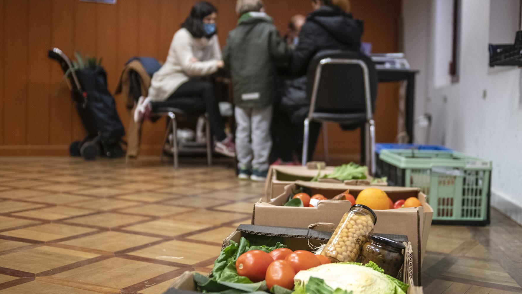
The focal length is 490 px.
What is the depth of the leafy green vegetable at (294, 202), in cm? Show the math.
Endpoints: (283, 204), (303, 205)
Real size ≈ 5.4 cm
Size in pixels = √((303 - 283)² + (205 - 204)²) = 20 px
Distance = focal length × real size / size in pixels = 490 × 5.4 / 20 = 132.3 cm
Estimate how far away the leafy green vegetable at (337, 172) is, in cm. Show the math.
Endpoints: (312, 179), (367, 174)
Real size ≈ 20.5 cm
Size in pixels = √((367 - 312)² + (179 - 174)²) = 55 px
Distance = focal length × real size / size in pixels = 490 × 20.5 / 55 = 182.6 cm
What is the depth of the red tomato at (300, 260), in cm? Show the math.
Endpoints: (284, 259), (321, 264)
Real size ≈ 6.8 cm
Size in pixels = √((321 - 284)² + (264 - 259)²) = 37 px
Distance = focal length × real size / size in pixels = 490 × 6.8 / 37 = 90.1 cm
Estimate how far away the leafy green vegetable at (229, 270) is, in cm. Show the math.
Endpoints: (277, 241), (254, 290)
Real size ≈ 10.1 cm
Size in pixels = √((277 - 254)² + (290 - 241)²) = 54 px
Distance = focal length × real size / size in pixels = 490 × 10.1 / 54 = 91.6 cm
